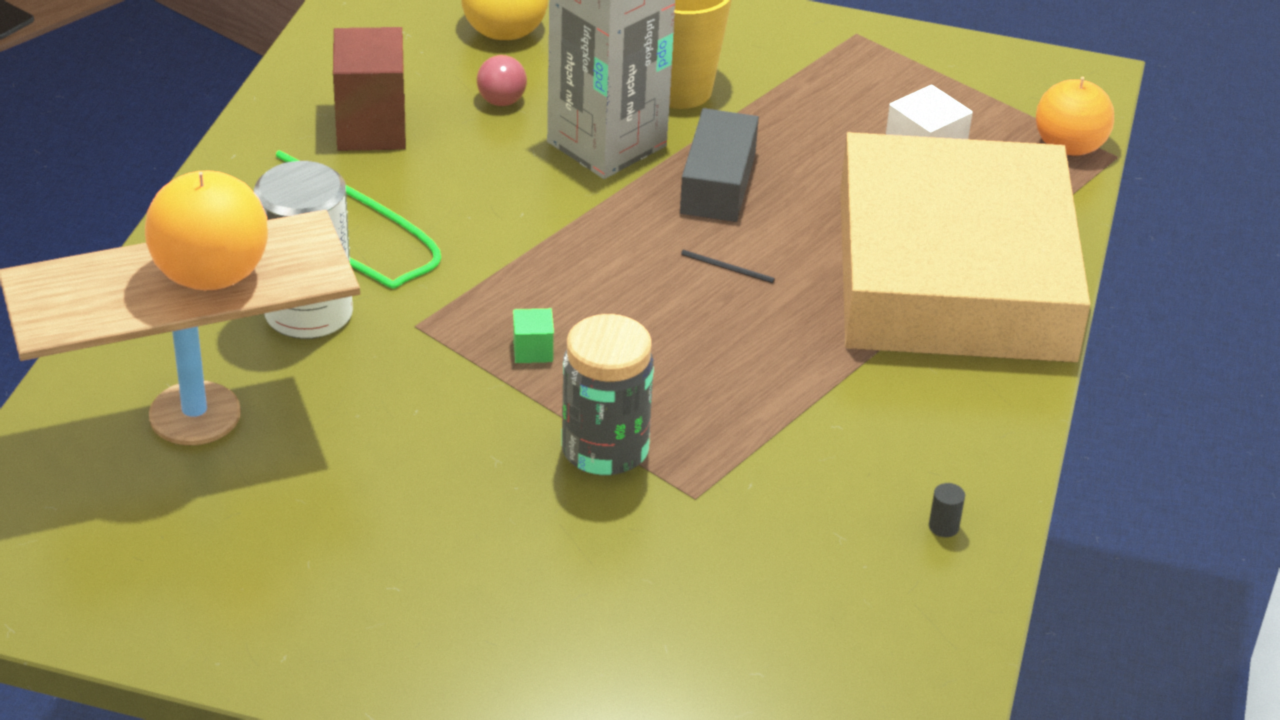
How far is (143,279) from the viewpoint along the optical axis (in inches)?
61.68

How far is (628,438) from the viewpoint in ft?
5.238

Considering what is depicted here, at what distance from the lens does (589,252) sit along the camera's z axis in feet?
5.949

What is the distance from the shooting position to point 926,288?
1.704 m

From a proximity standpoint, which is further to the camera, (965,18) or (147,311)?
(965,18)

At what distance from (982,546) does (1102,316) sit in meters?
1.402

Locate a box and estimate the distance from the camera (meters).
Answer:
[961,248], 1.742 meters

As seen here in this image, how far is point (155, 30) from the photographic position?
3.343 m

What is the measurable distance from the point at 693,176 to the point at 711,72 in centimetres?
16.2

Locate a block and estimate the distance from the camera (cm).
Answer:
(369, 88), 186.6 cm

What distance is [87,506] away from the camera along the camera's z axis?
158.0 centimetres

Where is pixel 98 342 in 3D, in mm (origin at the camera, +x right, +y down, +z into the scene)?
(-358, -12, 1522)

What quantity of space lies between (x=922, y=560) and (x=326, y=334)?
0.478m

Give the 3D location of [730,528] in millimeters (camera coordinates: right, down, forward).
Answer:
(62, 116, 1588)

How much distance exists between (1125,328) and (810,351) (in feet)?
4.186

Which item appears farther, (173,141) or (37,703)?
(173,141)

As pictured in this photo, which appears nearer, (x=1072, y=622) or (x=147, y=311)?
(x=147, y=311)

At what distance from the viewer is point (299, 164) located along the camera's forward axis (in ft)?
5.522

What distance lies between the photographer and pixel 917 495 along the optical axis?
162.0cm
